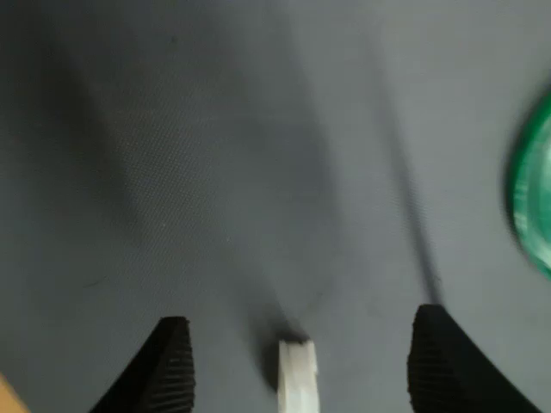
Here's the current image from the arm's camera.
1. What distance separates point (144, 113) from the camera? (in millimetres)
135 millimetres or so.
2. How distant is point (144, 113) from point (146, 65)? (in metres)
Around 0.066 metres.
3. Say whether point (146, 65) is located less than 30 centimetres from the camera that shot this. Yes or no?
Yes.
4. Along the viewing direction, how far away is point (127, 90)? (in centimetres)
It's roughly 13.3 centimetres from the lens.
